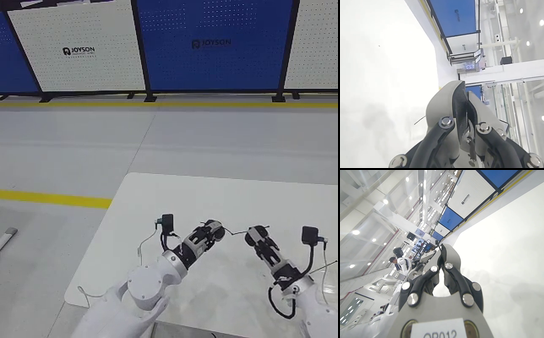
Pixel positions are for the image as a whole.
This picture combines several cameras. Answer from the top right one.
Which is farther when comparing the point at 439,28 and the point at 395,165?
the point at 439,28

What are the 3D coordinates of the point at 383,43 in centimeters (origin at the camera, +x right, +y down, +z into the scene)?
(-12.8, -8.9, 34.0)

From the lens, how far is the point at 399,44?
0.408 meters

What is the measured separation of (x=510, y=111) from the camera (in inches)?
177.13

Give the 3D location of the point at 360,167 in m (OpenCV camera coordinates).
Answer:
(-0.125, 0.130, 0.231)

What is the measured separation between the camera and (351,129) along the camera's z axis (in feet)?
0.751

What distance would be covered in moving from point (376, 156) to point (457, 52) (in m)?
3.707

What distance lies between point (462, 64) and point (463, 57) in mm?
430

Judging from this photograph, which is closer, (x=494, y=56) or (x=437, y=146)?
(x=437, y=146)

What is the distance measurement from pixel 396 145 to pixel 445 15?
8.773 ft

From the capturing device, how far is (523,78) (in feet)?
9.615

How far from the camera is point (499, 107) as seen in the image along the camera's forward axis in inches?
179.17

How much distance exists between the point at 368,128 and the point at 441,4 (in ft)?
8.290

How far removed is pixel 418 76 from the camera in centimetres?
50.7

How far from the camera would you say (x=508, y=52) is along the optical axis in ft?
14.859

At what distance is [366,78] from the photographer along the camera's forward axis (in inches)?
10.89

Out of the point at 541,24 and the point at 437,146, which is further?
the point at 541,24

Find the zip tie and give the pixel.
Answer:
(419, 120)
